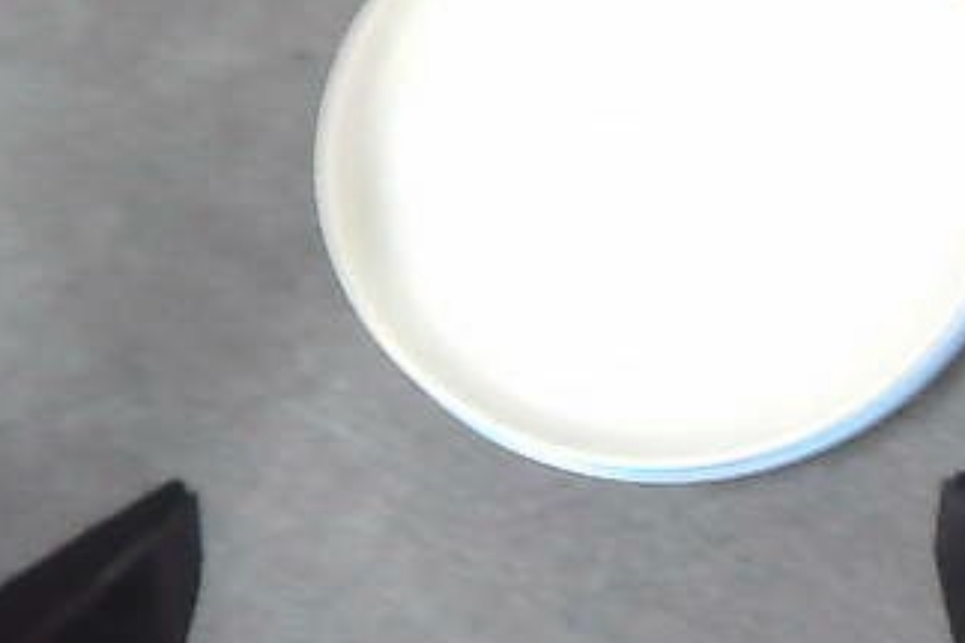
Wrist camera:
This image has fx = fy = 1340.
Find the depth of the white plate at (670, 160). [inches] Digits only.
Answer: 16.7
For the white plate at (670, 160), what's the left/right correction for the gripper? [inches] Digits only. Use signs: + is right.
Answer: 1.3
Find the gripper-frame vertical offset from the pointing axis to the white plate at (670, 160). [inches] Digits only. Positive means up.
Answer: -2.7
